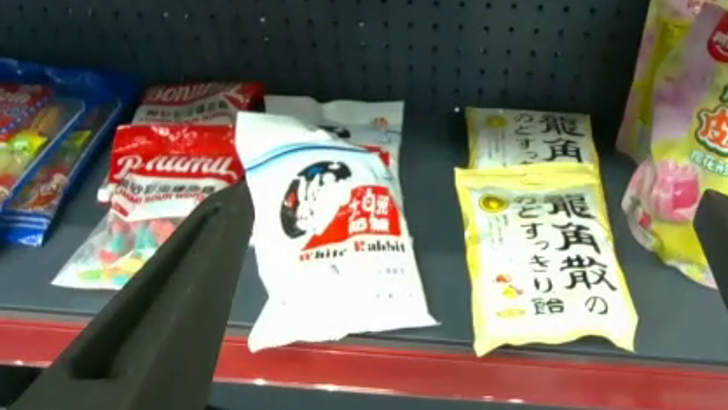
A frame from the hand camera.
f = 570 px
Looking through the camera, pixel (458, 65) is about 22.8 inches away.
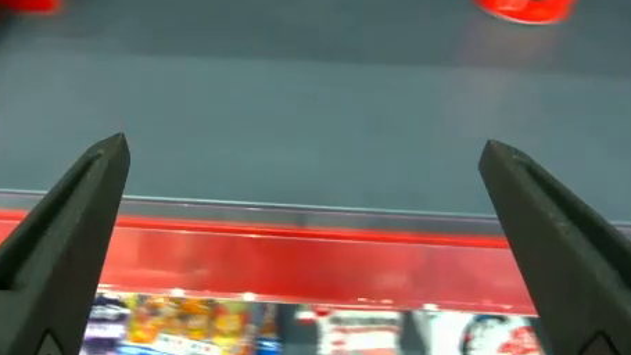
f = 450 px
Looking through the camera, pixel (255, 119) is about 9.8 inches away.
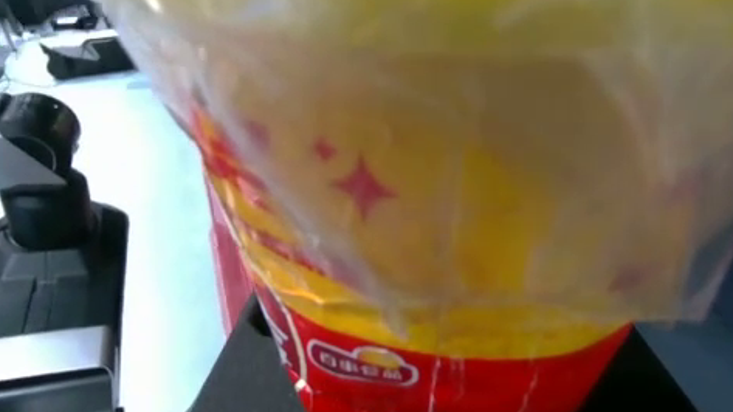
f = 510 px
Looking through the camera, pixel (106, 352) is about 18.3 inches away.
